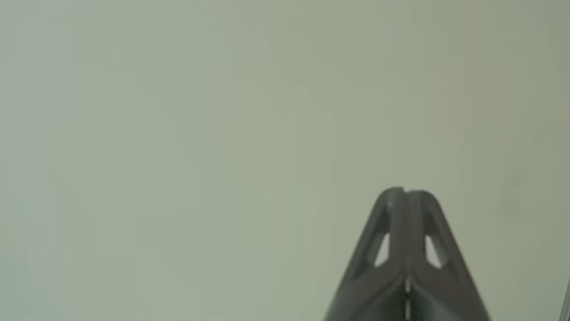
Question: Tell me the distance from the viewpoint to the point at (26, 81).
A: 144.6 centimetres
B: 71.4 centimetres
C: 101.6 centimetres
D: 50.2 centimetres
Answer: B

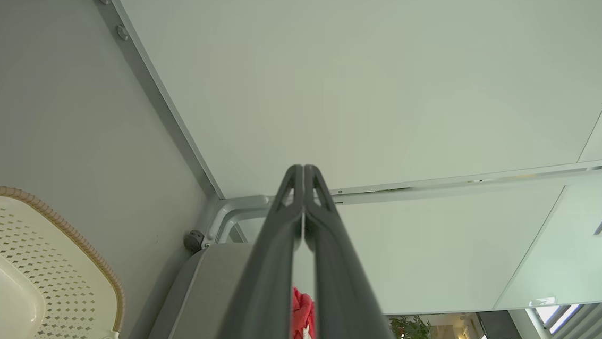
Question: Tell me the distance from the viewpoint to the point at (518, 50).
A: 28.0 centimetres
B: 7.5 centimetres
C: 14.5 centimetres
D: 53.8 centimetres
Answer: D

